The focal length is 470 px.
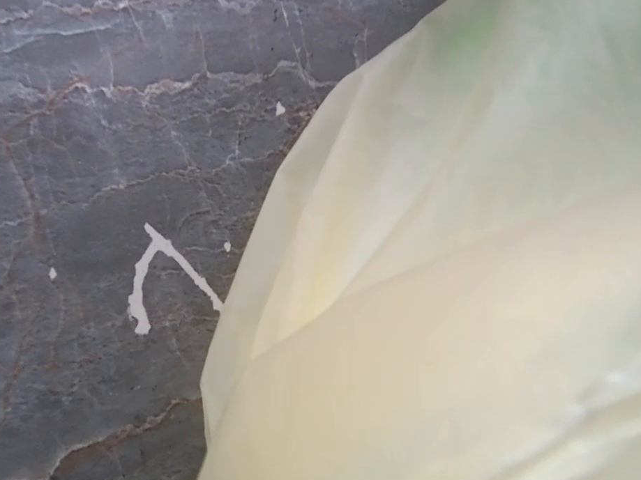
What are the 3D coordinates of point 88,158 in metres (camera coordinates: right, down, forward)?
(-0.058, -0.019, 0.109)

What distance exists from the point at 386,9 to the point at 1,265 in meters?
0.126

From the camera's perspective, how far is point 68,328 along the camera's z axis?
103mm

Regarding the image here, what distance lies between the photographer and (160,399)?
0.364ft

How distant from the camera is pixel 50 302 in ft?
0.334

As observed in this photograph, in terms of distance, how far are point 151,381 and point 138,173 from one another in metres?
0.050

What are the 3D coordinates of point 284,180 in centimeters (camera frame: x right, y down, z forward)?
(-1.1, -1.6, 13.4)

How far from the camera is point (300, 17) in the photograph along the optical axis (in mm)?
137

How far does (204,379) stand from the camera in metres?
0.117

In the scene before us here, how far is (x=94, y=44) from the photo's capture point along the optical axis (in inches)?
4.40

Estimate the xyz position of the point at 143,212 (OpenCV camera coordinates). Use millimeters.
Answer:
(-45, -7, 113)

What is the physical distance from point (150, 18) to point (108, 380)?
0.088 meters

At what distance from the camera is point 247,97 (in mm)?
128

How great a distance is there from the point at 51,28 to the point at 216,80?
0.044m

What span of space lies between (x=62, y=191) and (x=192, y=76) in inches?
1.75

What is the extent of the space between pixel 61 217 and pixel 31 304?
2.1 cm

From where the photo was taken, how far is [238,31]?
0.421 ft

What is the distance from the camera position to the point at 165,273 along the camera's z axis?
0.375 feet
